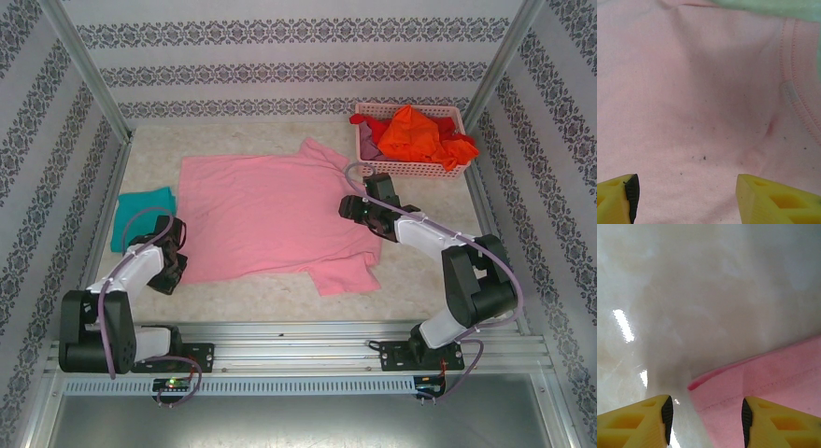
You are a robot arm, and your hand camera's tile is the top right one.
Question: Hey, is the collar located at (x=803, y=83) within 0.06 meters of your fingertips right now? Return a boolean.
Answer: false

